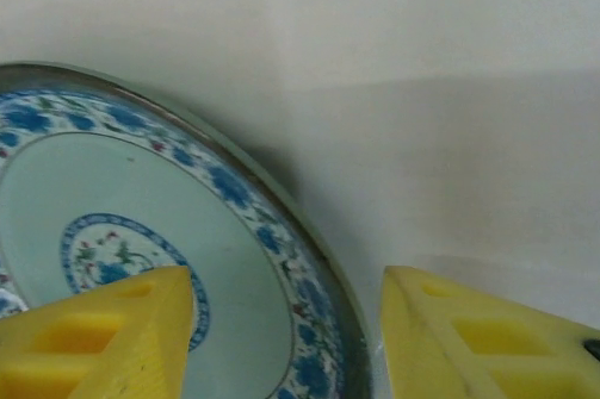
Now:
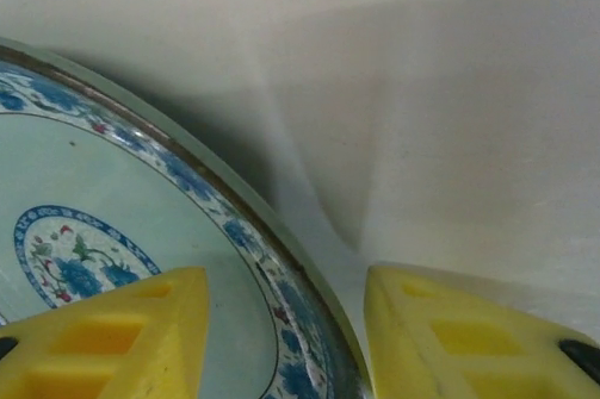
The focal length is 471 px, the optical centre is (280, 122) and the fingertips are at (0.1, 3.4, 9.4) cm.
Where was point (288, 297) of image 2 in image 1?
[307, 293]
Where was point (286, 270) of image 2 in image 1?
[309, 266]
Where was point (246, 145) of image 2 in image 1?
[291, 165]
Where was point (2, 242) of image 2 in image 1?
[50, 247]
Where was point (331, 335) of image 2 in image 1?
[345, 321]
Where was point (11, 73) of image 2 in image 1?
[92, 99]
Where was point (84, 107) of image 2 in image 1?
[147, 129]
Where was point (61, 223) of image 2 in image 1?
[109, 229]
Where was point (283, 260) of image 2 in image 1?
[308, 255]
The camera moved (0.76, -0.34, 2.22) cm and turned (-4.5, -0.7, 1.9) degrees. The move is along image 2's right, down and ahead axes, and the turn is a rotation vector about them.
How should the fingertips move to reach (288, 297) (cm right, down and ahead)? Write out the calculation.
In image 1: (307, 293)
Lens distortion: small
Without the rotation = (307, 293) rotated by (4.5, 0.7, -1.9) degrees = (317, 251)
Shift in y = 251 - 297 = -46 px
Pixels from centre = 251 - 122 = 129 px
Depth = (focal length × move down - pixels from centre × move ahead) / shift = (471 × (-0.34) - 129 × 2.22) / (-46) = (-160.14 - 286.38) / (-46) = -446.52 / (-46) = 9.7 cm
Right of the camera = (x - centre x) × depth / focal length = (288 - 280) × 9.7 / 471 = 0.2 cm
Down from the camera = (y - centre y) × depth / focal length = (297 - 122) × 9.7 / 471 = 3.6 cm
Offset = (right, down, depth) - fingertips = (0.2, 3.6, 9.7) - (0.1, 3.4, 9.4) = (0.1, 0.2, 0.3) cm
Between the fingers? yes
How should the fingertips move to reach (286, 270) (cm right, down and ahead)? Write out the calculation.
In image 1: (309, 266)
Lens distortion: small
Without the rotation = (309, 266) rotated by (4.5, 0.7, -1.9) degrees = (318, 225)
Shift in y = 225 - 270 = -45 px
Pixels from centre = 225 - 122 = 103 px
Depth = (focal length × move down - pixels from centre × move ahead) / shift = (471 × (-0.34) - 103 × 2.22) / (-45) = (-160.14 - 228.66) / (-45) = -388.8 / (-45) = 8.6 cm
Right of the camera = (x - centre x) × depth / focal length = (286 - 280) × 8.6 / 471 = 0.1 cm
Down from the camera = (y - centre y) × depth / focal length = (270 - 122) × 8.6 / 471 = 2.7 cm
Offset = (right, down, depth) - fingertips = (0.1, 2.7, 8.6) - (0.1, 3.4, 9.4) = (0.0, -0.7, -0.8) cm
Between the fingers? yes
